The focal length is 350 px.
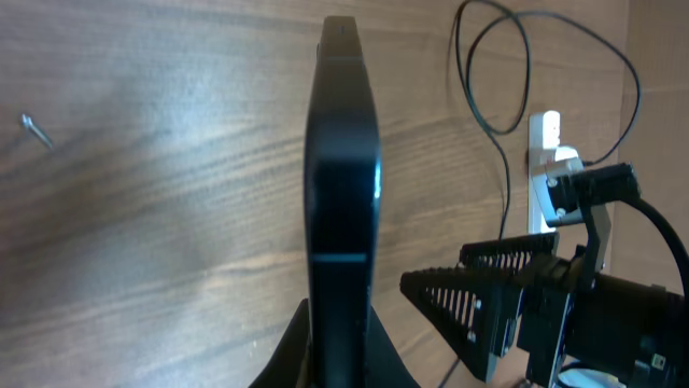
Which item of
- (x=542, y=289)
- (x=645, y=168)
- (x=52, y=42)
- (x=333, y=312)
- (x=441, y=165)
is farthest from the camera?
(x=645, y=168)

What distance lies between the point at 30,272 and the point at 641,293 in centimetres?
37.9

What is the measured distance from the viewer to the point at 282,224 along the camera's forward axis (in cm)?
33.5

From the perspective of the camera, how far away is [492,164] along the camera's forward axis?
0.523m

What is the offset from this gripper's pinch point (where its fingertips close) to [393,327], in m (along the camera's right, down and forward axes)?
(0.061, 0.132, 0.343)

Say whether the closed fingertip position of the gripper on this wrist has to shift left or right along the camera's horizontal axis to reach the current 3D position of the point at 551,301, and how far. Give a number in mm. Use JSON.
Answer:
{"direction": "right", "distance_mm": 115}

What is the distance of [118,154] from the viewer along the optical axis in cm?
25.4

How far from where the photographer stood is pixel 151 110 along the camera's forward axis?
263 millimetres

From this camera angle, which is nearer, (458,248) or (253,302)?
(253,302)

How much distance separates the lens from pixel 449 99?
454 millimetres

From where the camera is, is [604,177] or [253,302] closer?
[604,177]

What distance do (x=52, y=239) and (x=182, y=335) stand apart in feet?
0.399

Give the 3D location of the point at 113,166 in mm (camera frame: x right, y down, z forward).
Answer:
(-169, -20, 252)

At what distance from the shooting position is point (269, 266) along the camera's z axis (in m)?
0.332

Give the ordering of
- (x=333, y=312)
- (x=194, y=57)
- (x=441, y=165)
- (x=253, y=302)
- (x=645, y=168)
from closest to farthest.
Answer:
(x=333, y=312) < (x=194, y=57) < (x=253, y=302) < (x=441, y=165) < (x=645, y=168)

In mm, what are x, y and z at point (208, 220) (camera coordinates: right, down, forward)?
(-116, 22, 295)

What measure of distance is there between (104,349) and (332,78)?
0.298 metres

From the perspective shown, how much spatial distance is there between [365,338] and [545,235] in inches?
10.68

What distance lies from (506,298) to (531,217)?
46.8 centimetres

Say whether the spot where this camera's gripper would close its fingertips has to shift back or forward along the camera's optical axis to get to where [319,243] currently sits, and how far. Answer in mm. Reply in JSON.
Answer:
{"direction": "back", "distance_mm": 41}

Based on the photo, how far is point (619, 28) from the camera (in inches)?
29.31

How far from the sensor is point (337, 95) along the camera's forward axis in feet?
0.200

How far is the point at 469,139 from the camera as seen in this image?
48.6 centimetres

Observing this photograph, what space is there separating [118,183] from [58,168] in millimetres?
36

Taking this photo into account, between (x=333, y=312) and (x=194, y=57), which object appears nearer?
(x=333, y=312)

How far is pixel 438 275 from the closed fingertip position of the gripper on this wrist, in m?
0.150

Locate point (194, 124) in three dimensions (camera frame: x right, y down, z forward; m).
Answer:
(-0.122, -0.056, 0.281)
